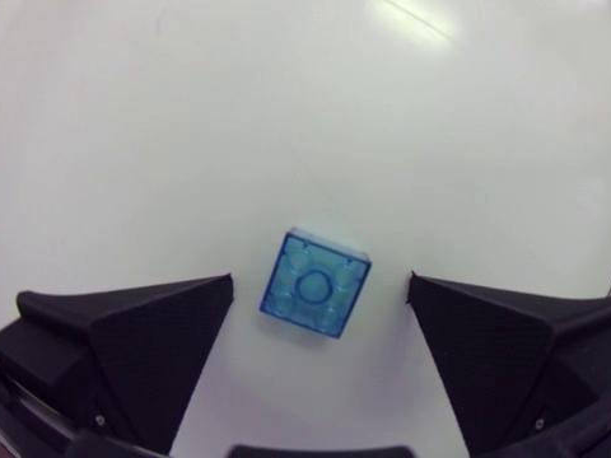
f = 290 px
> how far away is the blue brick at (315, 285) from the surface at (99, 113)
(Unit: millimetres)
144 mm
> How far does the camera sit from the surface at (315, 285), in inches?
4.0 in
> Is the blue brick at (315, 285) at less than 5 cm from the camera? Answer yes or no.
no
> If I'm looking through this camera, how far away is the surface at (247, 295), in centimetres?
12.1 cm
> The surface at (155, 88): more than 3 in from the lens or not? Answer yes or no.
yes
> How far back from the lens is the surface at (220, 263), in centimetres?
12.0 cm
